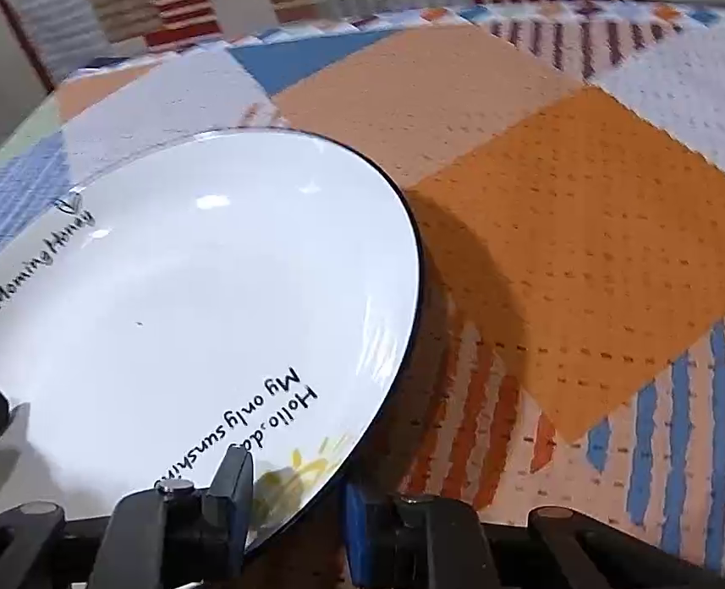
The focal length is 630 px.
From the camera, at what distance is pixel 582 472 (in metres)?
0.16

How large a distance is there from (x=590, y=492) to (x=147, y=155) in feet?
0.73

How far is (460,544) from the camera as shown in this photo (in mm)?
82

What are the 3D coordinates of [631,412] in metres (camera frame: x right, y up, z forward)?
(0.080, -0.033, 0.171)

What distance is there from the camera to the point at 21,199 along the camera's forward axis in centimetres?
34.9

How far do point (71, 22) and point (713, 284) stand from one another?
1.49m

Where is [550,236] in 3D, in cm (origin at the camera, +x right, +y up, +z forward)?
(6.9, 2.1, 22.3)

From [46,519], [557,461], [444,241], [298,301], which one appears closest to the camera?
[46,519]

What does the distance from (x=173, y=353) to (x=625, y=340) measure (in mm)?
147

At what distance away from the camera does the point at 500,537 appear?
3.58 inches

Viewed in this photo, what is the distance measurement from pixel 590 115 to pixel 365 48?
146 mm

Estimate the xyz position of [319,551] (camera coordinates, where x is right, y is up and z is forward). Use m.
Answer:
(-0.011, -0.072, 0.167)

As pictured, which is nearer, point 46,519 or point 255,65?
point 46,519

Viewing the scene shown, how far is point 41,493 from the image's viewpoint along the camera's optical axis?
17.2cm

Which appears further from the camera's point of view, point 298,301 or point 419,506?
point 298,301

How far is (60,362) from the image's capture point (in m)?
0.23

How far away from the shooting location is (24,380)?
22.5cm

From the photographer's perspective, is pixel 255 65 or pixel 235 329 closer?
pixel 235 329

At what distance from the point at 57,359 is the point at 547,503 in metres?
0.19

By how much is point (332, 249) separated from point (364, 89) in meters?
0.15

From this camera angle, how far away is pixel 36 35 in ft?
4.33

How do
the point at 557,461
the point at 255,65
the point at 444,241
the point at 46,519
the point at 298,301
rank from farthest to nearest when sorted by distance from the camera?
the point at 255,65 → the point at 444,241 → the point at 298,301 → the point at 557,461 → the point at 46,519

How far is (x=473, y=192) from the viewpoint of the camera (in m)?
0.25
